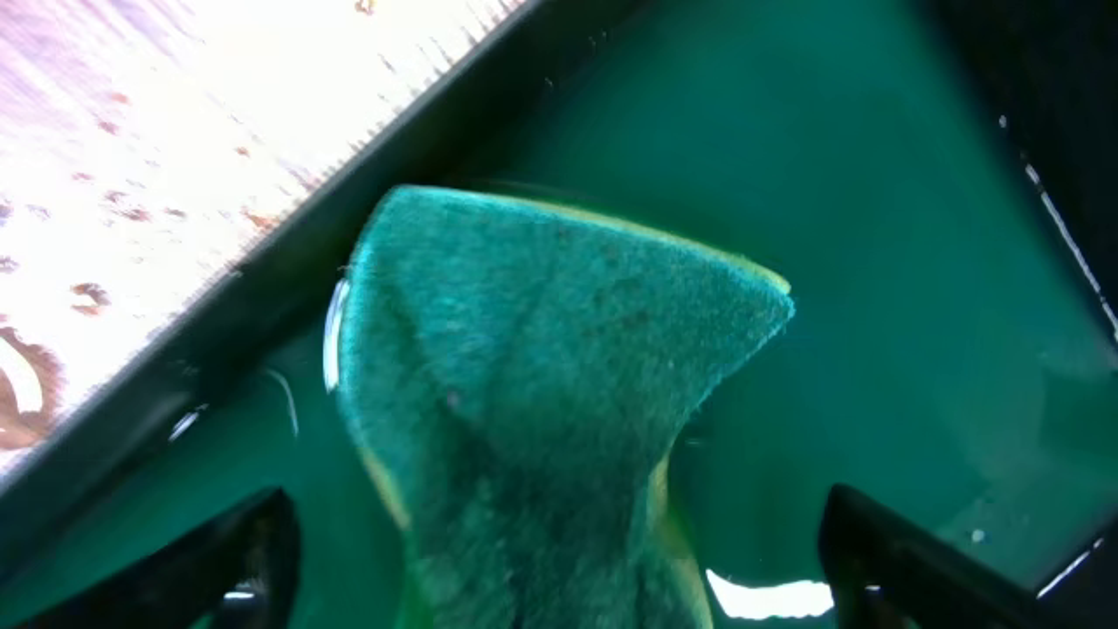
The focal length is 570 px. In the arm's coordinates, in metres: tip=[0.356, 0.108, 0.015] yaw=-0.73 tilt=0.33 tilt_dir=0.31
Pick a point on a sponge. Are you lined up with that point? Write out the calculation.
Sponge: at (549, 324)
Where the gripper would land: (554, 517)
Offset right in the picture ≈ -0.002 m
Offset up in the picture ≈ 0.033 m
Picture right, in the arm's axes = (cos(yaw), sin(yaw)) = (cos(-0.73), sin(-0.73)) = (0.745, -0.667)
Picture up, in the arm's axes = (-sin(yaw), cos(yaw)) = (0.667, 0.745)
Move = offset right · picture right + offset up · picture up = -0.002 · (0.745, -0.667) + 0.033 · (0.667, 0.745) = (0.021, 0.026) m
Goal = tip + move = (0.356, 0.108) + (0.021, 0.026) = (0.377, 0.134) m
Distance to move = √(0.021² + 0.026²) = 0.033 m
Lined up (within 0.02 m)? 0.033 ≥ 0.02, so no
